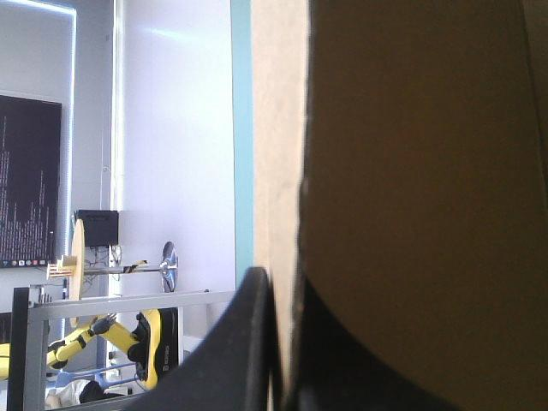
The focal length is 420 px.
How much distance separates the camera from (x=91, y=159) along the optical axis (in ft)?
13.204

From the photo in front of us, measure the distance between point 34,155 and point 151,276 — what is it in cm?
165.8

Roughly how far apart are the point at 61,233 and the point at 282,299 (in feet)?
13.643

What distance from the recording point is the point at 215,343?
0.078 metres

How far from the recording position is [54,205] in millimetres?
3791

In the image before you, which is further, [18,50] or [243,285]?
[18,50]

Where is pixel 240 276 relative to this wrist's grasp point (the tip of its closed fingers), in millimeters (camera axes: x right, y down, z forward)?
(-41, 89, 431)

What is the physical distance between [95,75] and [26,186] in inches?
48.99

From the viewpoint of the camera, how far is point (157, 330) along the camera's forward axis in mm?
2195

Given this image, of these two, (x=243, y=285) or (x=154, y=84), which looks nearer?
(x=243, y=285)

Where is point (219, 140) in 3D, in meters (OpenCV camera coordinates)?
(-0.301, -0.258, 2.503)

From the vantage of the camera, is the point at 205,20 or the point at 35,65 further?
the point at 35,65

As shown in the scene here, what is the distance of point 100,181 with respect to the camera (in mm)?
4045

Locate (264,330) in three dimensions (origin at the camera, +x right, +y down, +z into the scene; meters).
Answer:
(-0.001, 0.029, 0.085)

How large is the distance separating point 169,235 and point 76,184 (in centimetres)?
143.9

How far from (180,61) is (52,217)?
1.860 meters

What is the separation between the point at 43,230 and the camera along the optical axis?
3.717 metres

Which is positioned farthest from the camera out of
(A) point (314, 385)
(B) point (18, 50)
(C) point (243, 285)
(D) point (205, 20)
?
(B) point (18, 50)

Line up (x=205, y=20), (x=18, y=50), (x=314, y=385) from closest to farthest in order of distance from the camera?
(x=314, y=385)
(x=205, y=20)
(x=18, y=50)

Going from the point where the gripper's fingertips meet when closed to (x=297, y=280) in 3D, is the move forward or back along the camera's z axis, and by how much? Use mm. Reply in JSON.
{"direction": "back", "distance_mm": 39}

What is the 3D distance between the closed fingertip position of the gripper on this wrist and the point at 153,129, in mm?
3529

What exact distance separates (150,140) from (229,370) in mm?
3615

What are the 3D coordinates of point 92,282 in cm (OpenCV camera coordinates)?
(-146.3, 81.1, 350.2)

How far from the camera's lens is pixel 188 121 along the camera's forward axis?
2.899 m

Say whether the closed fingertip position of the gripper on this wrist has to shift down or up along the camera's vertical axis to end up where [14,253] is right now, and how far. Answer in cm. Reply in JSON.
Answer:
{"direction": "down", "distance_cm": 55.0}

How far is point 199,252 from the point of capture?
259.1 cm

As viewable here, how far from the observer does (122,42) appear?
14.345 ft
